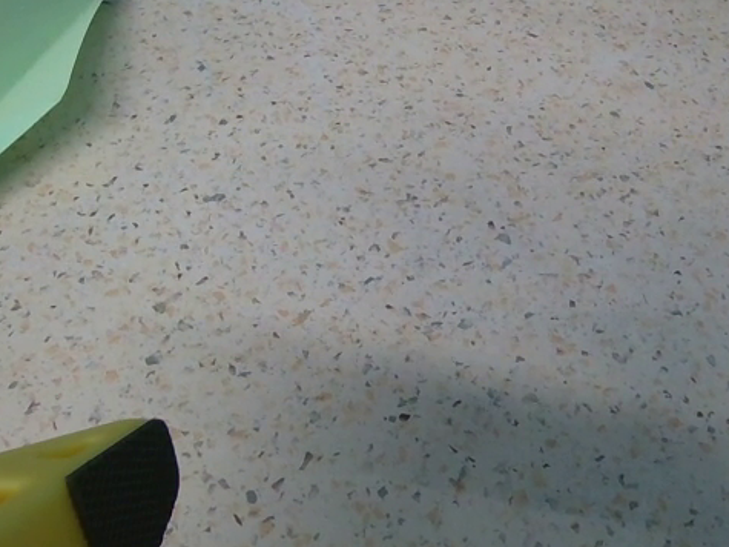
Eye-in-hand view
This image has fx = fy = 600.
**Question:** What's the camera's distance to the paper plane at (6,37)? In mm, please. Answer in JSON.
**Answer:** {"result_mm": 239}

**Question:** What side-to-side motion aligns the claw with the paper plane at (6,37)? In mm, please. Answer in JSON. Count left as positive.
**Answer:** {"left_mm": 182}

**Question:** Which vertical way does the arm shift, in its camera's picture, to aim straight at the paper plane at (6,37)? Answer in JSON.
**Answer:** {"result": "up"}

